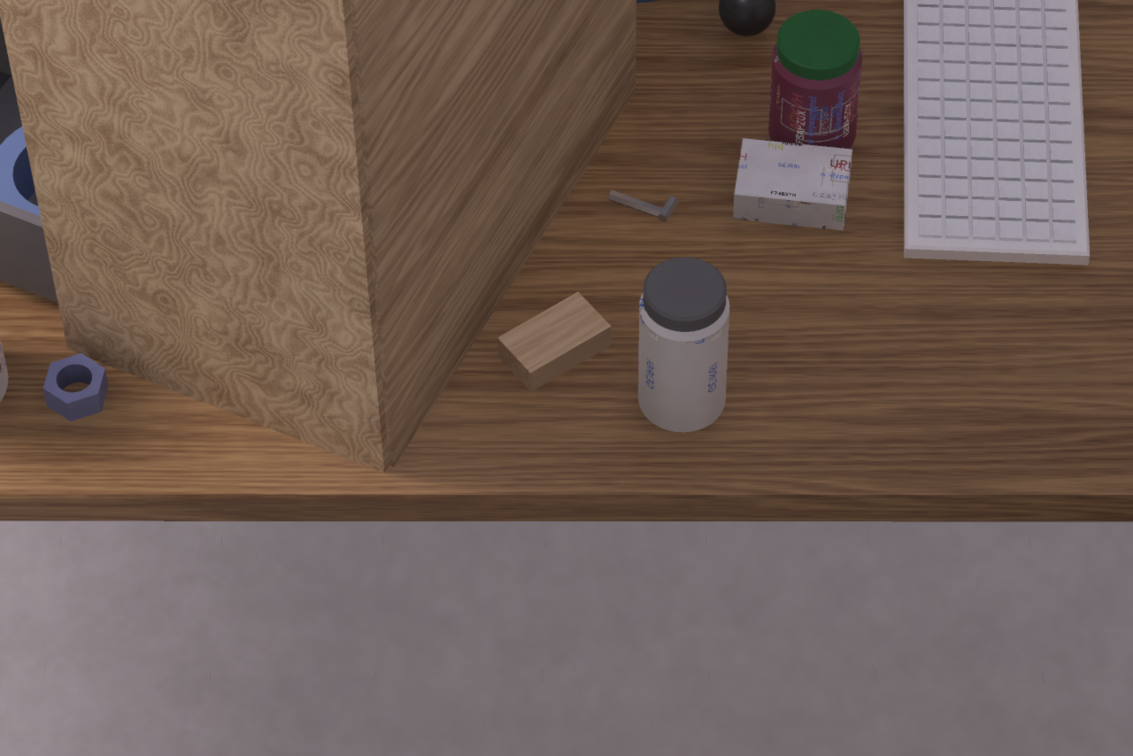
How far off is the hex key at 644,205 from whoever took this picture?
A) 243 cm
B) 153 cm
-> A
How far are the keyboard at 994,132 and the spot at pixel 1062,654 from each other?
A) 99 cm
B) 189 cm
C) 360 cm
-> A
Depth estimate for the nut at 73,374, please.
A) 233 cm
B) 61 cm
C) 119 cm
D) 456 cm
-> A
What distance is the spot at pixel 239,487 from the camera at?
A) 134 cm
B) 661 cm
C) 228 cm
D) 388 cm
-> C
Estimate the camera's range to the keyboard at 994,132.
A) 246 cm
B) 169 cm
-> A
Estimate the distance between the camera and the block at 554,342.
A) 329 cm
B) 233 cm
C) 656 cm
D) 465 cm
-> B
